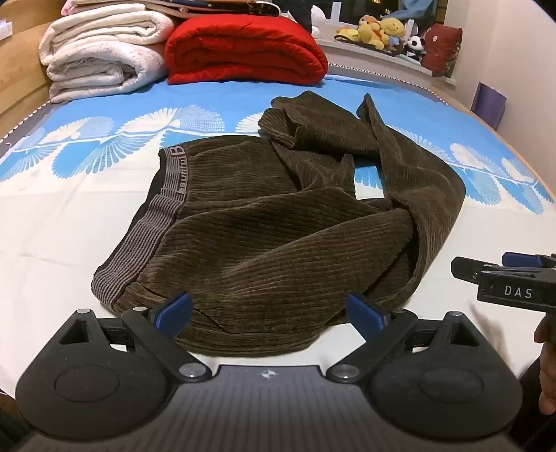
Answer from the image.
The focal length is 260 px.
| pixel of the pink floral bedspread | can't see any pink floral bedspread |
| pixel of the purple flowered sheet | not in this picture |
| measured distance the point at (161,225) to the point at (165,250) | 39 mm |
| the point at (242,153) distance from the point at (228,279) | 246 mm |
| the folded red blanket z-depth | 699 mm |
